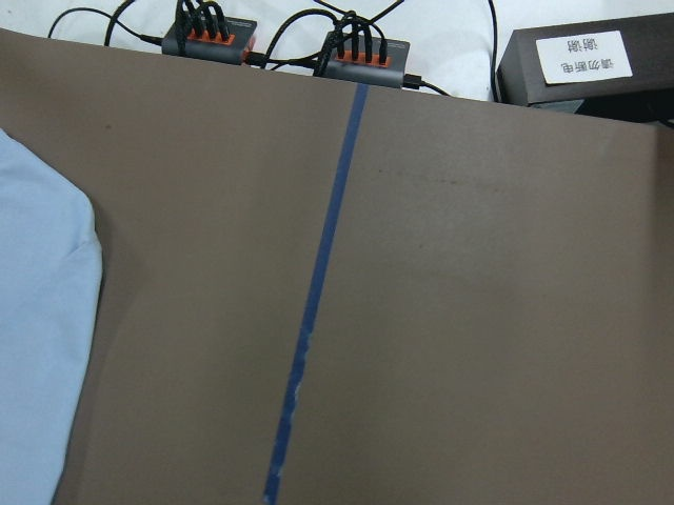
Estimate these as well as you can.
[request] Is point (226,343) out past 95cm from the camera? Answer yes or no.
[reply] no
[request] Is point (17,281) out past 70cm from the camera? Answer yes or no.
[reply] no
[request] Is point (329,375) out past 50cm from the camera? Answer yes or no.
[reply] no
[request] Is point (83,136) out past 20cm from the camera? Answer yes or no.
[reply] yes
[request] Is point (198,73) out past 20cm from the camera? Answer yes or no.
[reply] yes
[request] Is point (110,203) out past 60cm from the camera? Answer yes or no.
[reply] no
